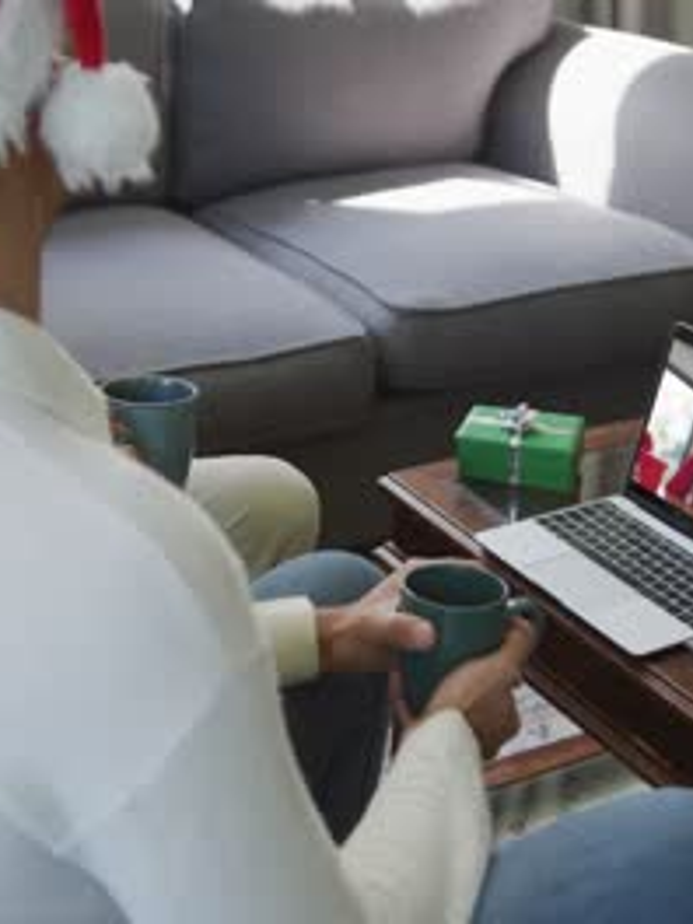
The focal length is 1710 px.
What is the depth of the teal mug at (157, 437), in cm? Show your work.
Edges: (176, 375), (177, 486)
True span ≈ 9.5 cm
Span in the image = √((177 - 176)² + (486 - 375)²) = 111 px
Distance from the camera = focal length · true span / span in the image = 1710 · 9.5 / 111 = 146.4 cm
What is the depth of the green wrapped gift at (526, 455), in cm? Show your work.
Edges: (453, 436), (580, 455)
True span ≈ 12.9 cm
Span in the image = √((580 - 453)² + (455 - 436)²) = 128 px
Distance from the camera = focal length · true span / span in the image = 1710 · 12.9 / 128 = 172.3 cm
